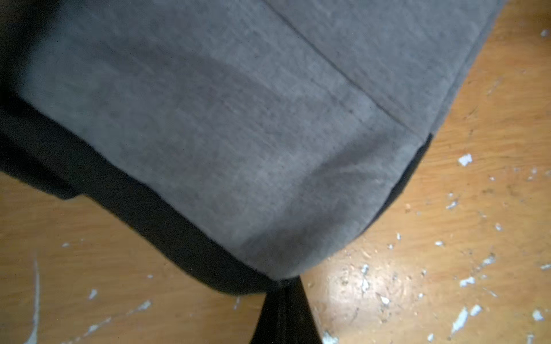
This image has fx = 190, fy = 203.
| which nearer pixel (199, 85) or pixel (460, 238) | pixel (199, 85) |
